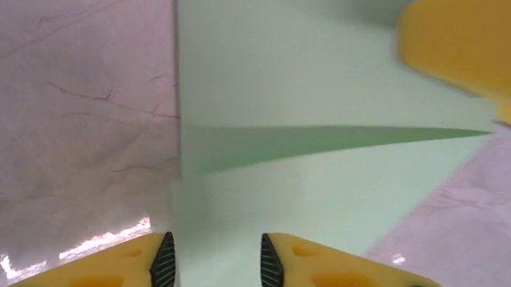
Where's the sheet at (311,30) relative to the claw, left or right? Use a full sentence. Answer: From the hand's current position, the sheet at (311,30) is to the right.
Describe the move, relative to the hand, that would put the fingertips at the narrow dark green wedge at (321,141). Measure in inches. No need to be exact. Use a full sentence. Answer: The three-part move needed to put the fingertips on the narrow dark green wedge at (321,141) is 2 inches right, 0 inches up and 2 inches forward.
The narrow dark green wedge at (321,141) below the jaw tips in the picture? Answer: No.
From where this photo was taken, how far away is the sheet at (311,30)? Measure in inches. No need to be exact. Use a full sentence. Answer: The z-distance from the camera to the sheet at (311,30) is 5 inches.
